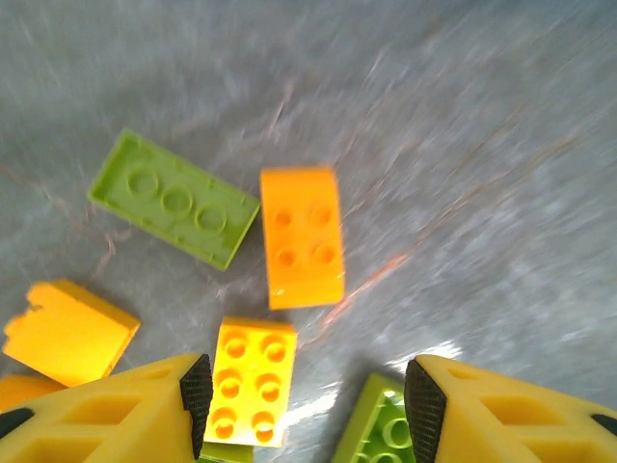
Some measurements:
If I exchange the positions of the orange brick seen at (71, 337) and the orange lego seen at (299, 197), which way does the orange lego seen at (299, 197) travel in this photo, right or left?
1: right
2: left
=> 2
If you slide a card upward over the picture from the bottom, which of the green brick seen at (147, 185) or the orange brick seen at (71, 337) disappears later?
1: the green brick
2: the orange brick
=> 1
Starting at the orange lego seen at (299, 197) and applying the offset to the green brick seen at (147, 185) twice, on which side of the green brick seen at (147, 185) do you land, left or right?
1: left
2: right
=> 1
